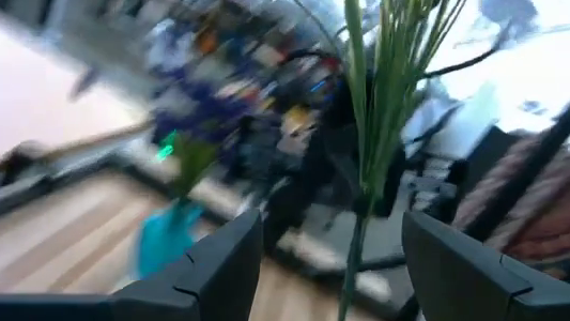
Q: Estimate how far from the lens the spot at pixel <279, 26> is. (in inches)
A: 177.0
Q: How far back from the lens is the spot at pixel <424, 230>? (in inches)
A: 3.5
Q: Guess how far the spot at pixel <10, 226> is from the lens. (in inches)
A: 19.6
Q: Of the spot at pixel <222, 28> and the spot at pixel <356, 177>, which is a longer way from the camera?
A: spot at pixel <222, 28>
